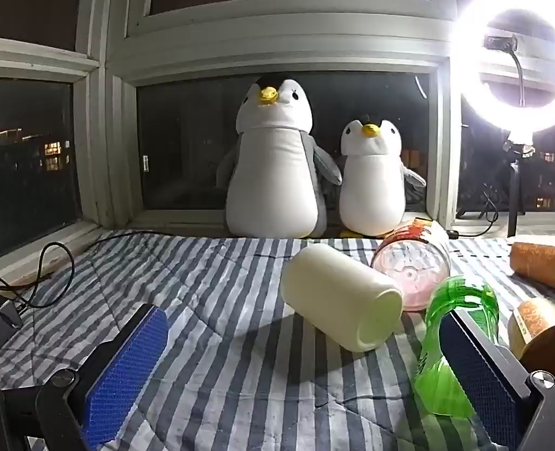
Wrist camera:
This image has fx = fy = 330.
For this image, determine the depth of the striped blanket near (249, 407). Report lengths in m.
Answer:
0.217m.
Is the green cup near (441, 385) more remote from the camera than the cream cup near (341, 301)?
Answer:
No
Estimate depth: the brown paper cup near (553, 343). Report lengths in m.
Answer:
I'd say 0.163m.
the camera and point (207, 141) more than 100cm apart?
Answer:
No
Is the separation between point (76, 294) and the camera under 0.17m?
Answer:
No
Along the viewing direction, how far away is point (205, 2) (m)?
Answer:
0.580m or so.
